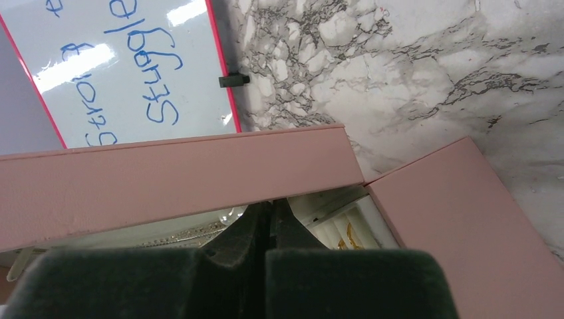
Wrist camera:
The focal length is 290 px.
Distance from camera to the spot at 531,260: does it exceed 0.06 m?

yes

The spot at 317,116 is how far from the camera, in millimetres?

265 mm.

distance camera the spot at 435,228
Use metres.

Roughly 0.122 m from the viewpoint.

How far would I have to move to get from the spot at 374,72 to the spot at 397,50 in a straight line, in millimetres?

roughly 23 mm

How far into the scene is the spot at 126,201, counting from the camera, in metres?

0.087 m from the camera.

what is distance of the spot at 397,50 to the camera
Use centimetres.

It's about 17.6 cm away.

